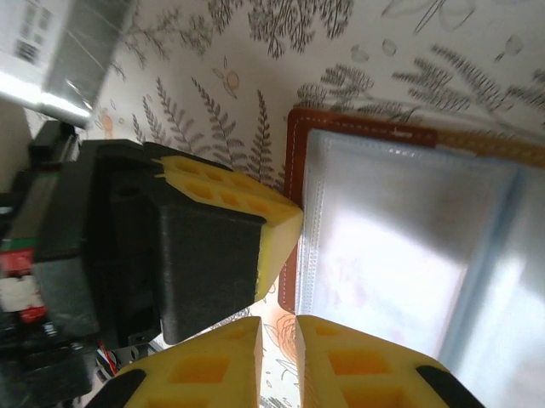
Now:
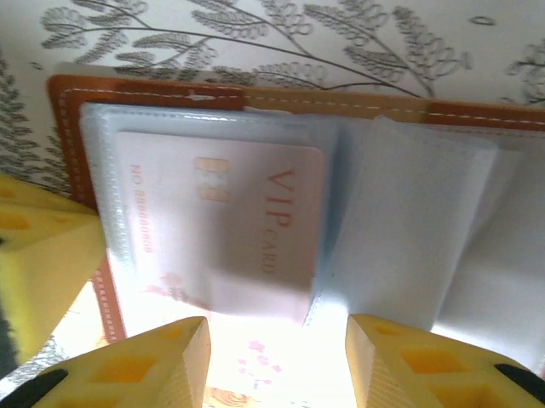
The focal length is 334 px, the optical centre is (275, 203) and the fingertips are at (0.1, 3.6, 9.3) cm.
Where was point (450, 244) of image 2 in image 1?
out of view
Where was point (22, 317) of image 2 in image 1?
[264, 270]
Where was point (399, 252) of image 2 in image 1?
out of view
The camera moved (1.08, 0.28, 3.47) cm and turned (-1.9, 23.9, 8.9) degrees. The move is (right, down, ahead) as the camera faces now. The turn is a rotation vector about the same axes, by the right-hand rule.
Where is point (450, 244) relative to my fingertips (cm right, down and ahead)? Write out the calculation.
In image 1: out of view, so can't triangulate
Depth ≈ 8.1 cm
Right of the camera = (x - centre x) * depth / focal length = (450 - 275) * 8.1 / 334 = 4.2 cm
Down from the camera = (y - centre y) * depth / focal length = (244 - 203) * 8.1 / 334 = 1.0 cm
Offset = (right, down, depth) - fingertips = (4.2, 1.0, 8.1) - (0.1, 3.6, 9.3) = (4.1, -2.6, -1.2) cm
Between the fingers? no
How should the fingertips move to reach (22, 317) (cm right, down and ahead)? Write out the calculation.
In image 1: (264, 270)
Lens distortion: small
Corrected for the turn = (264, 270) rotated by (1.9, -23.9, -8.9) degrees = (126, 277)
Shift in x = 126 - 22 = 104 px
Pixels from centre = 126 - 275 = -149 px
Depth = (focal length * move right - pixels from centre * move ahead) / shift = (334 * 1.08 - (-149) * 3.47) / 104 = (360.72 - (-517.03)) / 104 = 877.75 / 104 = 8.4 cm
Right of the camera = (x - centre x) * depth / focal length = (22 - 275) * 8.4 / 334 = -6.4 cm
Down from the camera = (y - centre y) * depth / focal length = (317 - 203) * 8.4 / 334 = 2.9 cm
Offset = (right, down, depth) - fingertips = (-6.4, 2.9, 8.4) - (0.1, 3.6, 9.3) = (-6.5, -0.7, -0.9) cm
Between the fingers? no
